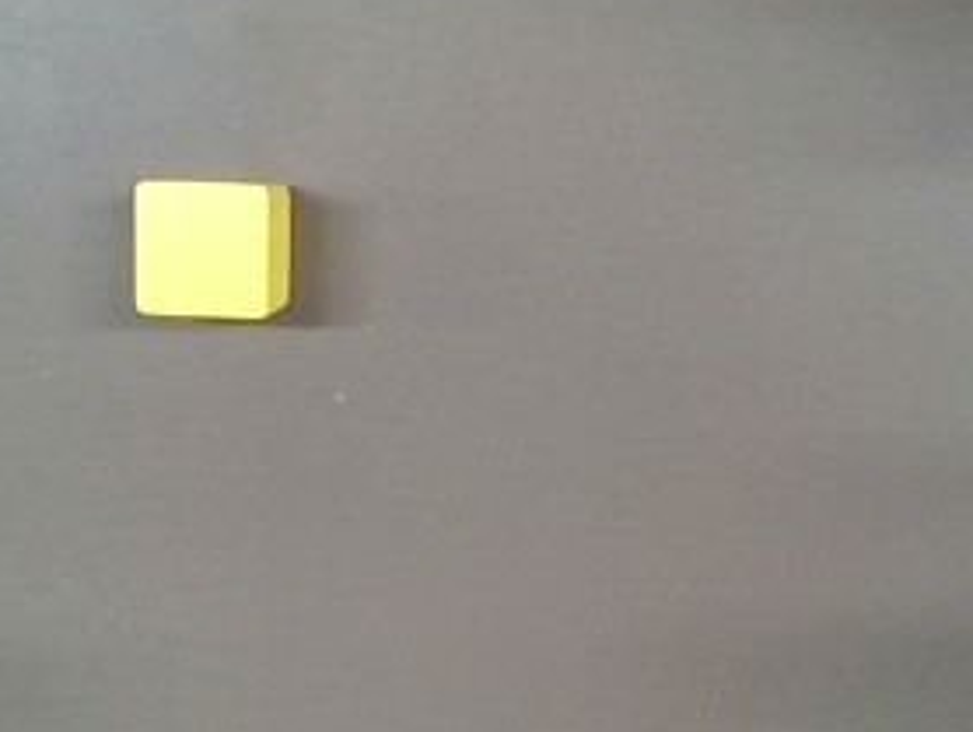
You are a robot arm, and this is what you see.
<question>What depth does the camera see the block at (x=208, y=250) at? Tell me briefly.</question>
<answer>Measured from the camera, the block at (x=208, y=250) is 49.6 cm away.</answer>
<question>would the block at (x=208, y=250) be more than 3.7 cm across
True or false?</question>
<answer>true</answer>
